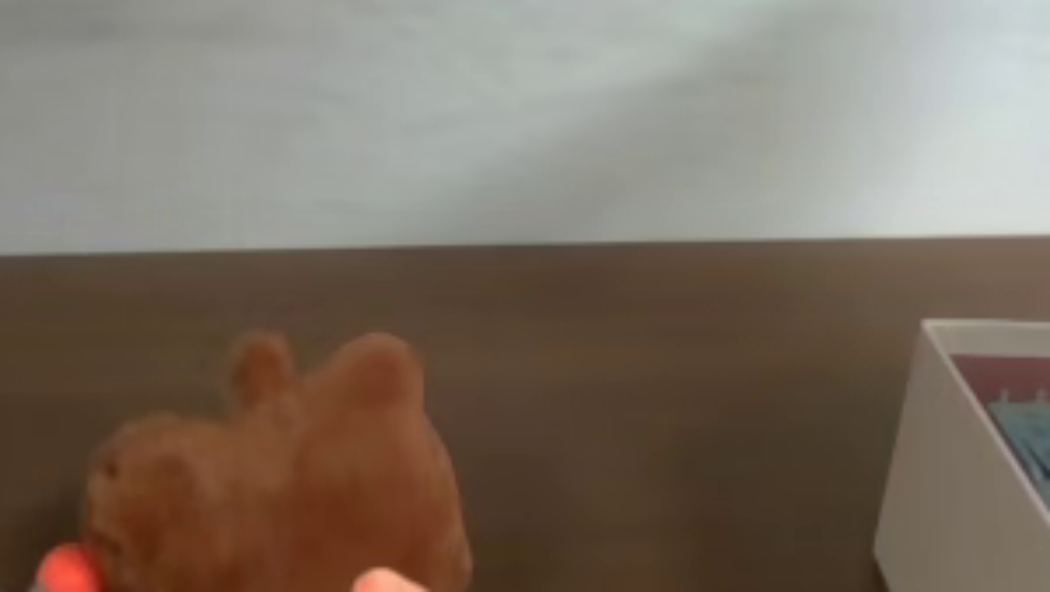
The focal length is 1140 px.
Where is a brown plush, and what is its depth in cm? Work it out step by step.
Location: (267, 502)
Endpoints: (96, 563), (438, 439)
Apparent size = √((438 - 96)² + (563 - 439)²) = 364 px
Real size ≈ 11.0 cm
Distance = focal length · real size / apparent size = 1140 · 11.0 / 364 = 34.5 cm
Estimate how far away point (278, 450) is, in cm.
33.0
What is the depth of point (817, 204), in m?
0.638
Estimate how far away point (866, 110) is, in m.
0.613
